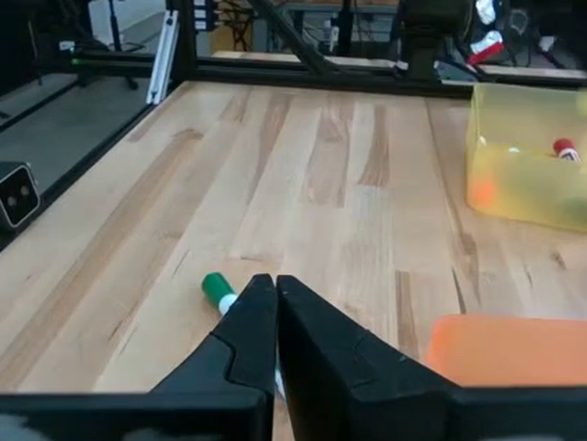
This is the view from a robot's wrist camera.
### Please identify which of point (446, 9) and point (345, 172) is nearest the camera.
point (345, 172)

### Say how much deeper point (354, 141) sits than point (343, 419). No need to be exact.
500 mm

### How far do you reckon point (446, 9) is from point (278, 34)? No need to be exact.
235 mm

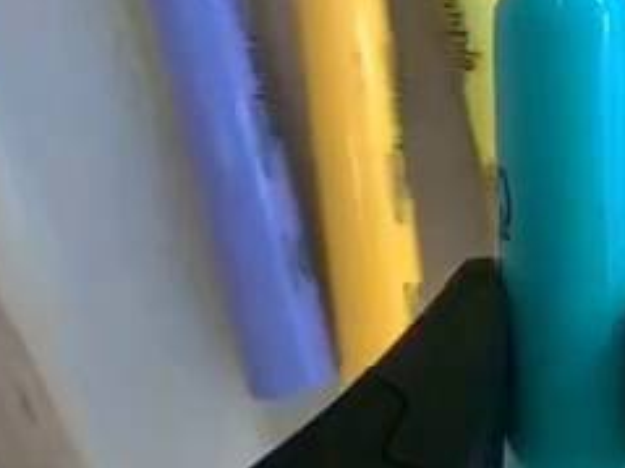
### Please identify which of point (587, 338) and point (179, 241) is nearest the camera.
point (587, 338)

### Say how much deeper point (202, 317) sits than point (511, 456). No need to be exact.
93 mm

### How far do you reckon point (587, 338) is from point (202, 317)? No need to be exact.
113 mm

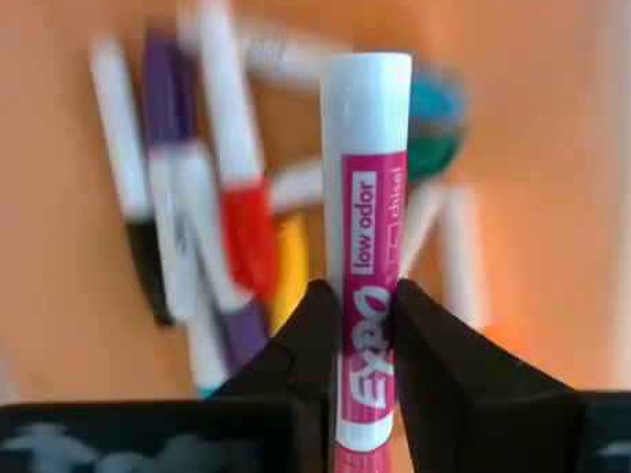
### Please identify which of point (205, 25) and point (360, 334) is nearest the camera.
point (360, 334)

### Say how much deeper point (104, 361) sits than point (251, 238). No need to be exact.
32 mm

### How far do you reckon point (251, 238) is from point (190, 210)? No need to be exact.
20 mm

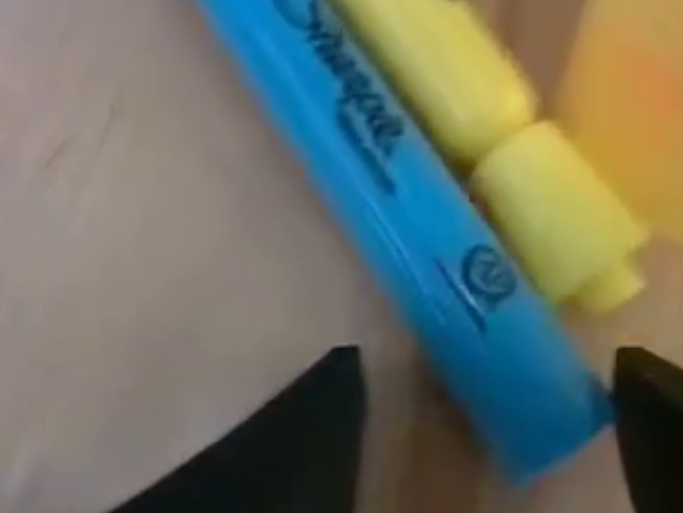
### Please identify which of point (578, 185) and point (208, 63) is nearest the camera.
point (578, 185)

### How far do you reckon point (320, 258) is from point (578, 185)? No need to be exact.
41 mm

